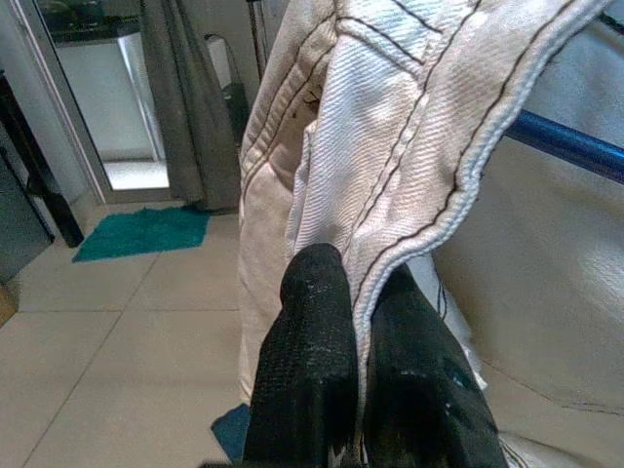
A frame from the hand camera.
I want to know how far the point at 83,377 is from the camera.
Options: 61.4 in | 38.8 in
38.8 in
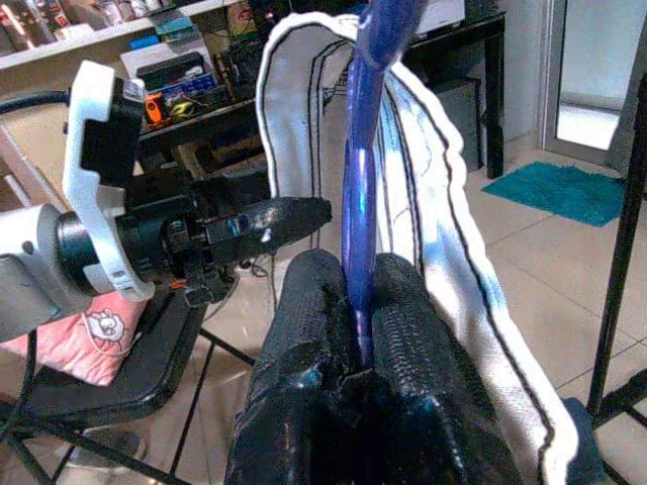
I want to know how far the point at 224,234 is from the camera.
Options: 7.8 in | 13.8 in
7.8 in
